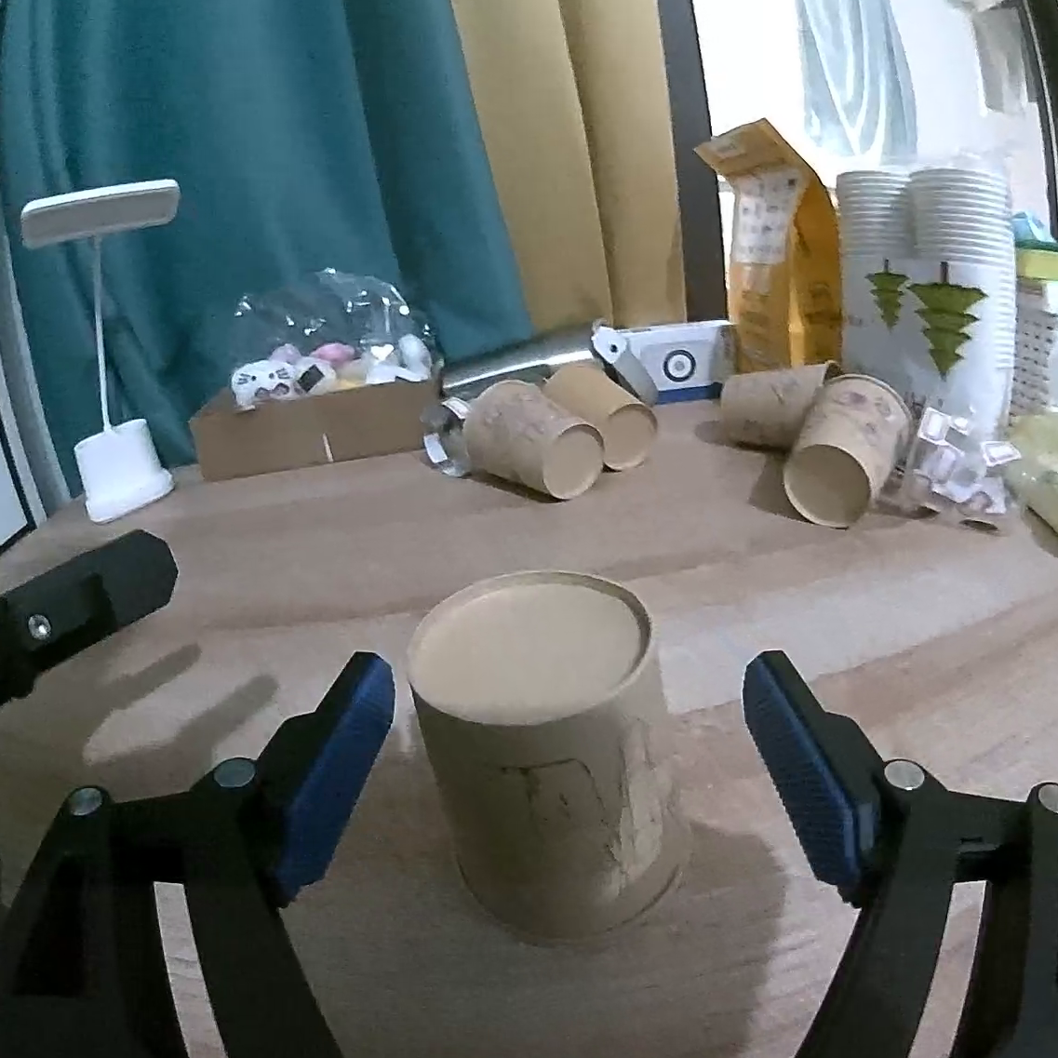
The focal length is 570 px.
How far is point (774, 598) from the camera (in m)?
0.251
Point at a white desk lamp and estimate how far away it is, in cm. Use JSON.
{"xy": [119, 468], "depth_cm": 44.7}
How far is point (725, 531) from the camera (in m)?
0.313
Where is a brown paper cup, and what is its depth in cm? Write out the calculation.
Location: (517, 435)
Endpoints: (469, 413), (602, 463)
Size in pixels = sqrt((602 - 469)^2 + (463 - 413)^2) = 142 px
Physical size ≈ 9.9 cm
Depth = focal length * physical size / size in pixels = 570 * 9.9 / 142 = 39.7 cm
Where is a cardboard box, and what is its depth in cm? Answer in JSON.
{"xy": [368, 421], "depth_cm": 49.3}
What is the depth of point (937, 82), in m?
0.972
